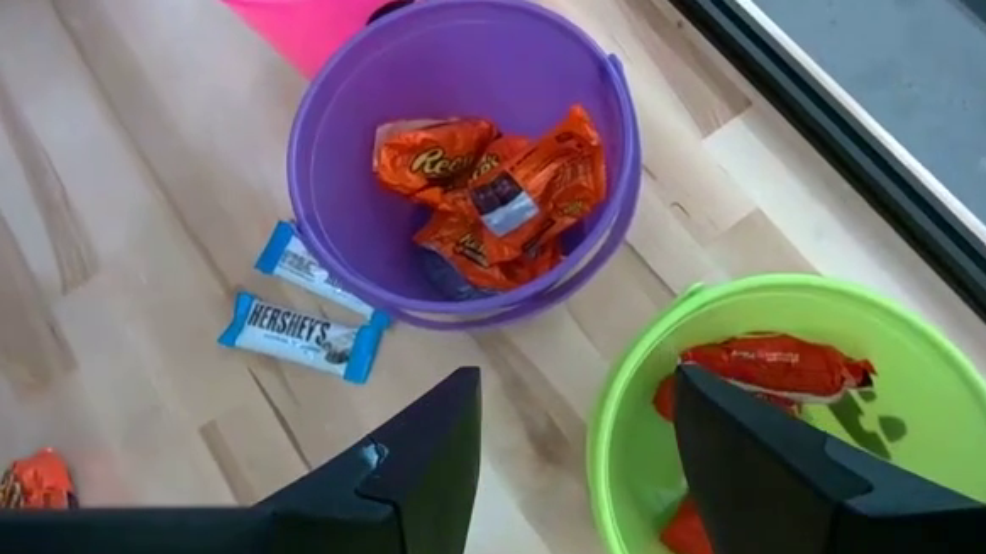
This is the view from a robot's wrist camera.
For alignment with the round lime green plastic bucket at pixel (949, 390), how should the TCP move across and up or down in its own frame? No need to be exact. Aligning the claw with the round lime green plastic bucket at pixel (949, 390) in the tool frame takes 14 centimeters right and 5 centimeters down.
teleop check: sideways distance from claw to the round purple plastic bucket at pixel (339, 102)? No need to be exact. The horizontal offset in the image from the tool tip to the round purple plastic bucket at pixel (339, 102) is 10 centimeters left.
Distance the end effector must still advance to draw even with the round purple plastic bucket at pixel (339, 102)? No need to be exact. The fingertips would draw even with the round purple plastic bucket at pixel (339, 102) after a forward move of 17 centimeters.
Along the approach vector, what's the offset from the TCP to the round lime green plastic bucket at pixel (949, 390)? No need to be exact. Moving straight along its axis, the tool tip reaches the level of the round lime green plastic bucket at pixel (949, 390) after 8 centimeters.
